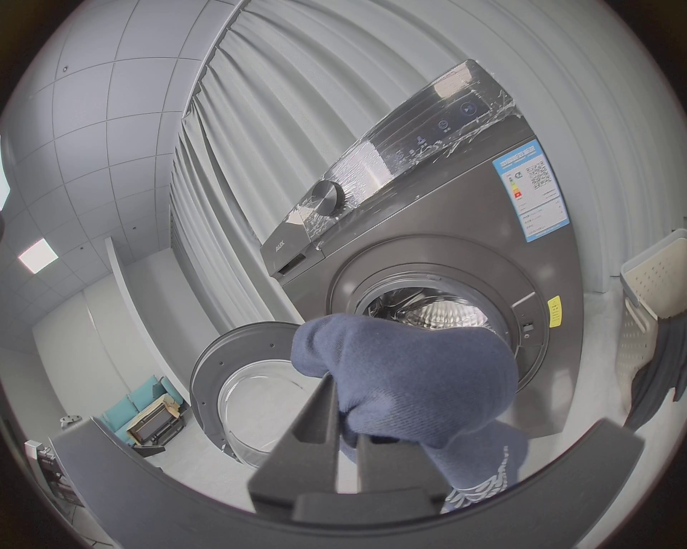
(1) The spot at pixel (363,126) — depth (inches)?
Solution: 26.0 inches
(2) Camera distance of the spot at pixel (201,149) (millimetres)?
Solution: 1171 millimetres
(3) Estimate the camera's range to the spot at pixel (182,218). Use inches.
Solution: 71.1 inches
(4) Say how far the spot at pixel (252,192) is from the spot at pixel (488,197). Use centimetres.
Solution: 133.0 centimetres
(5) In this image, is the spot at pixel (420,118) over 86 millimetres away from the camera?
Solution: Yes
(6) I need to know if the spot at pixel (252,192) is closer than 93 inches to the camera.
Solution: Yes
